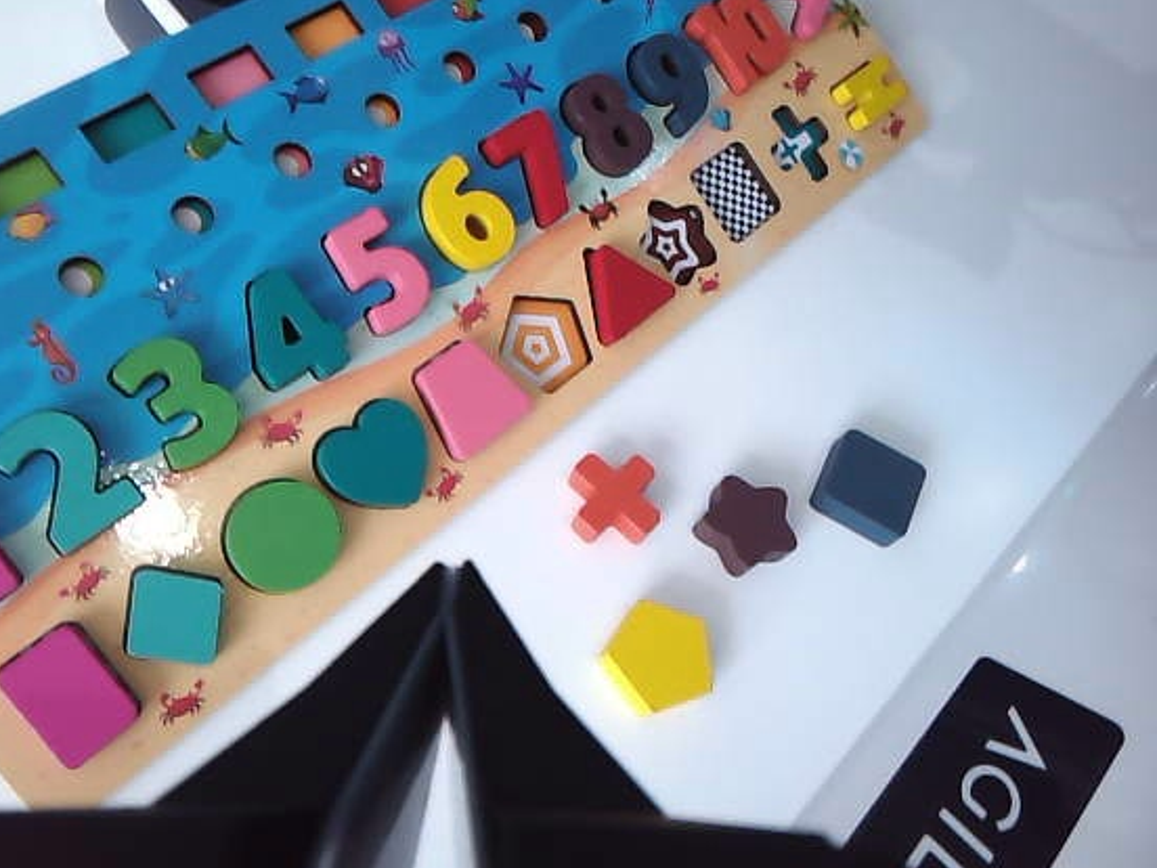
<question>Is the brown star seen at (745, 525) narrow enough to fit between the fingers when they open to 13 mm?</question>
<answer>no</answer>
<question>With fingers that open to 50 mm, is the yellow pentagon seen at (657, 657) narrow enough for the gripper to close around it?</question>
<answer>yes</answer>
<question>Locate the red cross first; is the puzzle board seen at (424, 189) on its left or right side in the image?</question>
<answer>left</answer>
